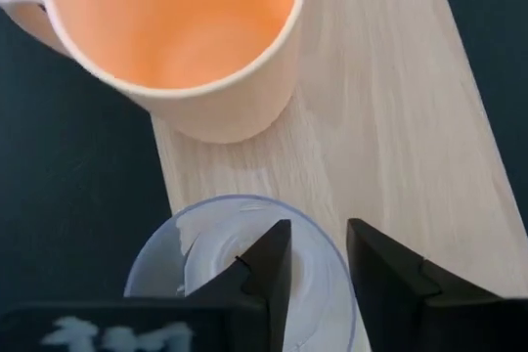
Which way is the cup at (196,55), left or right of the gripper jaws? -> Left
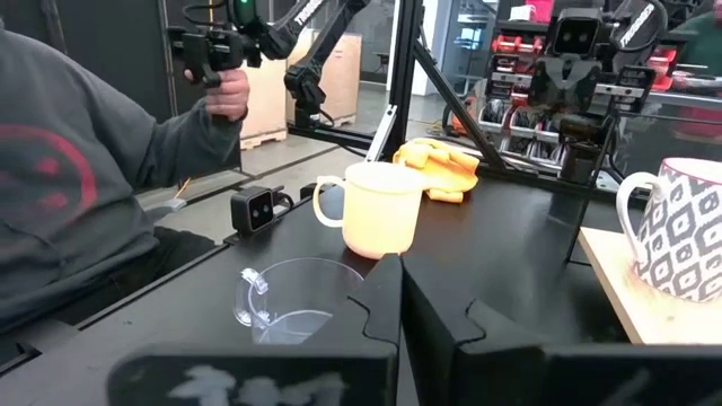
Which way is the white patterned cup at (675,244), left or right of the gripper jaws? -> Right
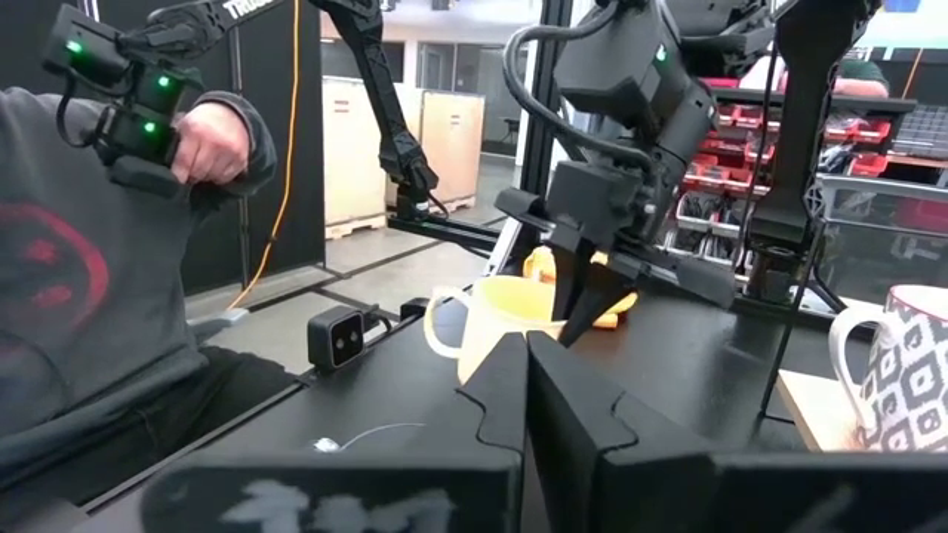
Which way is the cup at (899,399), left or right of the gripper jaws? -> Right
